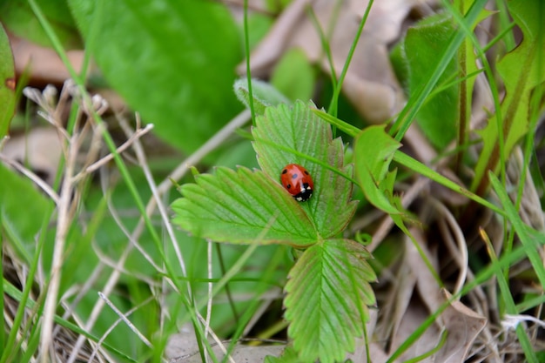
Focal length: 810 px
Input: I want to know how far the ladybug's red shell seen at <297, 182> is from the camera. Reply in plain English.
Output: The depth of the ladybug's red shell seen at <297, 182> is 14.1 centimeters.
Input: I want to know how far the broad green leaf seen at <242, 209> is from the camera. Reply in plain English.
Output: The depth of the broad green leaf seen at <242, 209> is 13.7 centimeters.
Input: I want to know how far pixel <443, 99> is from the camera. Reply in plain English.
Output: The depth of pixel <443, 99> is 16.6 centimeters.
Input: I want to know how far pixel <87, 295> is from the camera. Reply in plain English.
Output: The depth of pixel <87, 295> is 16.9 centimeters.
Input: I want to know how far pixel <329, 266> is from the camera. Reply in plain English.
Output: The depth of pixel <329, 266> is 13.6 centimeters.
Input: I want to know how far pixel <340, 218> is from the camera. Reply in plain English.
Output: The depth of pixel <340, 218> is 13.8 centimeters.
